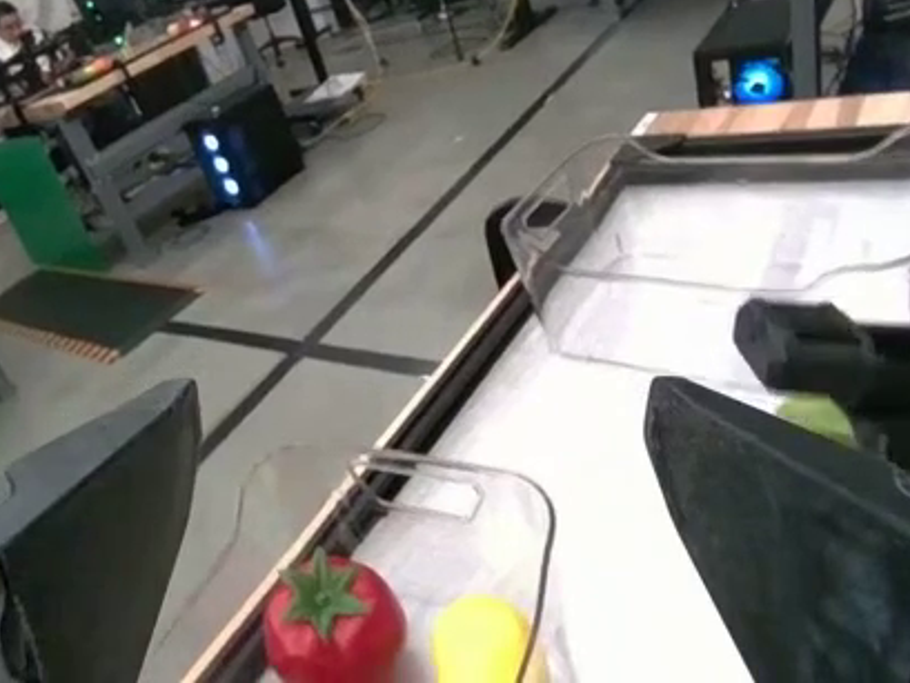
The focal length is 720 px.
Q1. To increase the gap between the lemon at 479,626 and the tomato at 337,626 by moving only the lemon, do I sweep it left or right in the image? Return JSON.
A1. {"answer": "right"}

Q2. To crop the lemon out of this picture while leaving the tomato at 337,626 in, which edge, left or right, should the crop come from? Return JSON.
A2. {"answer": "right"}

